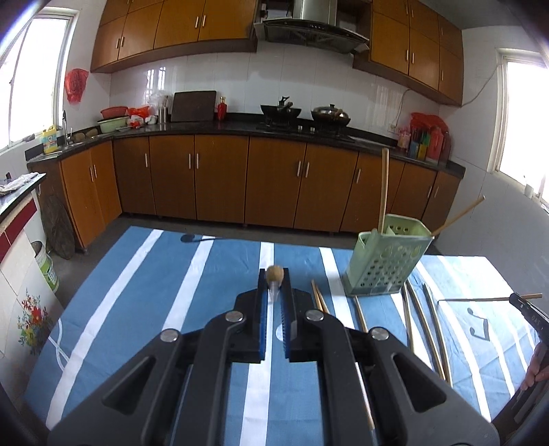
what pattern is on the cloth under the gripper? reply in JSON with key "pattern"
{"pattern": "stripes"}

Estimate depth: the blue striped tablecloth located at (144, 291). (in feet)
1.0 ft

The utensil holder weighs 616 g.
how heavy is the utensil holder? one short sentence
The utensil holder weighs 616 g.

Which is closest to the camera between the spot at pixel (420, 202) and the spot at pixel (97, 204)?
the spot at pixel (97, 204)

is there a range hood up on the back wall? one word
Yes

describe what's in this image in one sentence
A black gripper reaches over a blue and white striped surface with loose sticks and a pale green perforated holder, in what looks like a kitchen with brown cabinets and a dark countertop.

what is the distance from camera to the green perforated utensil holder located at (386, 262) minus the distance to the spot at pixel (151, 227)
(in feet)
-3.9 ft

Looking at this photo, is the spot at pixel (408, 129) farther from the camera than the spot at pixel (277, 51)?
yes

